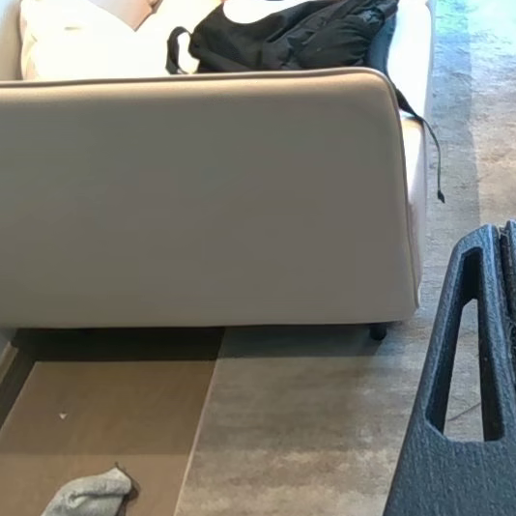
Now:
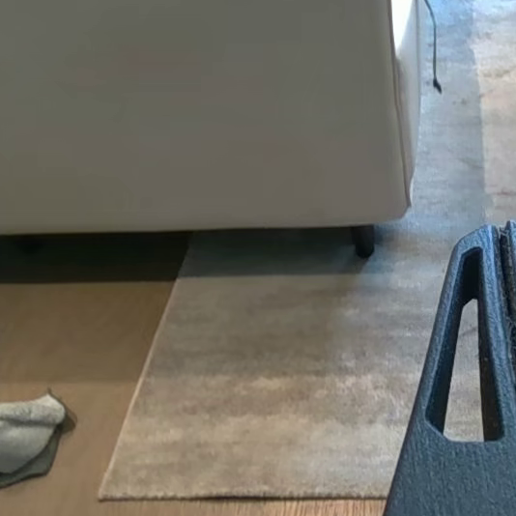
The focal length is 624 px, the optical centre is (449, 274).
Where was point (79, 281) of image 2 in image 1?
[133, 360]
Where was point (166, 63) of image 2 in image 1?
[223, 213]
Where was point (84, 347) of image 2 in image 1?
[141, 422]
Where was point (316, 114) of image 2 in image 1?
[343, 247]
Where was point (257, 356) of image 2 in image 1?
[289, 432]
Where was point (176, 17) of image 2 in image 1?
[234, 184]
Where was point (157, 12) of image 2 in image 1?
[220, 181]
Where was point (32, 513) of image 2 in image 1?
out of view
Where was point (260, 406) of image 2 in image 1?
[293, 478]
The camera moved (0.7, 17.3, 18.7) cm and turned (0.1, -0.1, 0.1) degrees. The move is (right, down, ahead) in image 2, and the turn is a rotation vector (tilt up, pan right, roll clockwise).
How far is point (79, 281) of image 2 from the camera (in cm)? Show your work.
In image 1: (133, 360)
Lens distortion: small
Without the rotation = (133, 360) rotated by (-0.1, 0.1, -0.1) degrees = (134, 362)
Disparity in y = 362 − 281 = 81 px
Pixels from centre = 362 − 274 = 88 px
Depth = (focal length × move down − pixels from centre × move ahead) / disparity = (624 × 17.3 − 88 × 18.7) / 81 = (10795.2 − 1645.6) / 81 = 9149.6 / 81 = 113.0 cm
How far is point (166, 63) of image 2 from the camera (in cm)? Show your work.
In image 1: (223, 213)
Lens distortion: small
Without the rotation = (223, 213) rotated by (-0.1, 0.1, -0.1) degrees = (224, 215)
Disparity in y = 215 − 63 = 152 px
Pixels from centre = 215 − 274 = -59 px
Depth = (focal length × move down − pixels from centre × move ahead) / disparity = (624 × 17.3 − (-59) × 18.7) / 152 = (10795.2 − (-1103.3)) / 152 = 11898.5 / 152 = 78.3 cm
